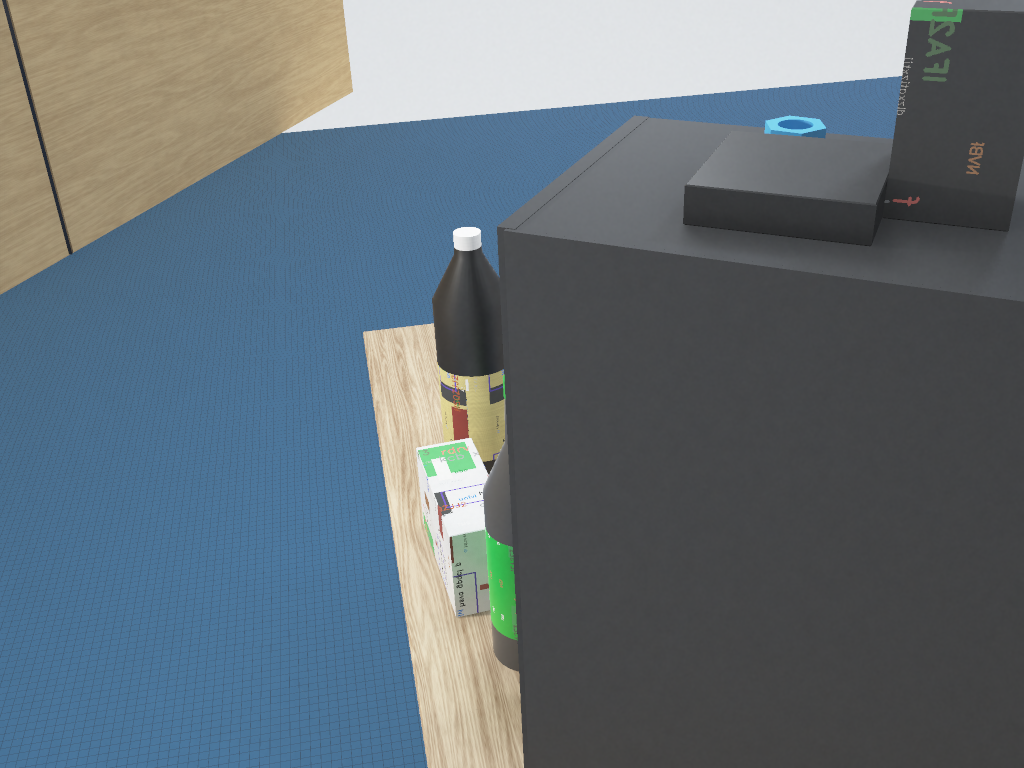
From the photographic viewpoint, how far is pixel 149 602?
2.43 metres

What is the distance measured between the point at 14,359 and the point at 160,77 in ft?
5.57

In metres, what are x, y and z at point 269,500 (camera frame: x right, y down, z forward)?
(-0.622, 0.299, 2.754)

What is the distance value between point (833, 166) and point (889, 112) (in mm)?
5291

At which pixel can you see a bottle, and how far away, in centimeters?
(470, 348), 118.9 centimeters

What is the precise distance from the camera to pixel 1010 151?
1.994 ft

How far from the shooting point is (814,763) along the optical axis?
2.496 ft

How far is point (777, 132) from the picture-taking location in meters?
0.75

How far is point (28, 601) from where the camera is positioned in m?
2.45

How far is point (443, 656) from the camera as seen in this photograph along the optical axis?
104.4 cm

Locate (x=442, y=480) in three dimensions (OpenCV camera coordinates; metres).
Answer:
(-0.073, 0.101, 1.121)

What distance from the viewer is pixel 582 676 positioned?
2.694ft

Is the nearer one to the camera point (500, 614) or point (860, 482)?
point (860, 482)

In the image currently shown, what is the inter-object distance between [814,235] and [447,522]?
0.54m

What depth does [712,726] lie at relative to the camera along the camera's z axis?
78.7cm

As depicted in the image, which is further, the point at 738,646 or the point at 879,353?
the point at 738,646

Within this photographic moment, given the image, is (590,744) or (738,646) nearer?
(738,646)

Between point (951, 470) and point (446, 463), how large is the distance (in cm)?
62.7
